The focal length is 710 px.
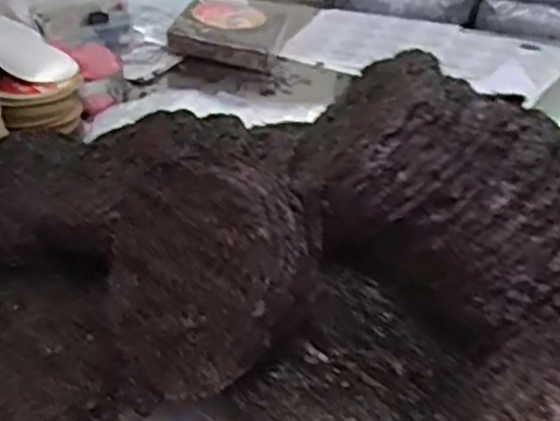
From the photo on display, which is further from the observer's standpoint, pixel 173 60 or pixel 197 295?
pixel 173 60

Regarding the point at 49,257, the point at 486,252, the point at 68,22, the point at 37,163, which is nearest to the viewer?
the point at 486,252

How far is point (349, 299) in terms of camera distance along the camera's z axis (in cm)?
64.5

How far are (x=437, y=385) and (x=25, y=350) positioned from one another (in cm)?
35.4

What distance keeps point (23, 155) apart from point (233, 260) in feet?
1.318

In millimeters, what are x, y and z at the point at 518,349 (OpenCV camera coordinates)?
(169, 103, 551)

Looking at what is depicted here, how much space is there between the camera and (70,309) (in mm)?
647

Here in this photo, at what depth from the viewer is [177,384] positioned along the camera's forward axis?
1.852ft

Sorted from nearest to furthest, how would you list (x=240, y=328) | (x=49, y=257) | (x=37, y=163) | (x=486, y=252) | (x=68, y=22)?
(x=240, y=328) → (x=486, y=252) → (x=49, y=257) → (x=37, y=163) → (x=68, y=22)

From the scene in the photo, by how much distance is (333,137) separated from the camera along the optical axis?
2.255ft

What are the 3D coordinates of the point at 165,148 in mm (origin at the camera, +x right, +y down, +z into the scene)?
(-116, -62, 723)

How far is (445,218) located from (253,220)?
0.548 feet

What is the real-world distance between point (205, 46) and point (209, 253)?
816mm

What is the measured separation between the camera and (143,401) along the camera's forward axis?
1.913ft

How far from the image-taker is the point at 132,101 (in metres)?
1.188

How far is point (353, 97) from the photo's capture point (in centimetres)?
72.4

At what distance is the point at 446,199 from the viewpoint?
0.617 meters

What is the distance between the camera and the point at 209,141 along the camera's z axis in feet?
2.418

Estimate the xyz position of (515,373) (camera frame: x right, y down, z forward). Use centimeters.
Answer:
(16.3, 11.7, 53.3)

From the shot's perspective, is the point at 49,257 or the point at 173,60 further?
the point at 173,60

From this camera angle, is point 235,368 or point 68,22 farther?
point 68,22

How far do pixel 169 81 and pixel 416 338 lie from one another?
2.628 ft

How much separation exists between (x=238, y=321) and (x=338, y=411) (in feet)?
0.364
